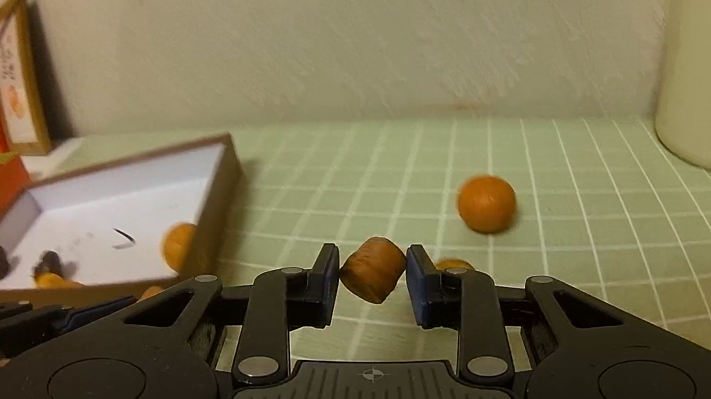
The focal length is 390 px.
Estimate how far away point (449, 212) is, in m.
0.304
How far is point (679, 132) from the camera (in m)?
0.299
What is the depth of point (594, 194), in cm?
29.0
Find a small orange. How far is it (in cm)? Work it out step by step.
Pixel: (485, 198)
Opposite edges: (457, 204), (516, 204)
Size in pixels = 516 - 457 = 59 px
True size ≈ 4.2 cm
Distance = focal length × true size / size in pixels = 390 × 4.2 / 59 = 27.8 cm
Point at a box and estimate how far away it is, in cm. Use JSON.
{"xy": [105, 217], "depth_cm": 35.8}
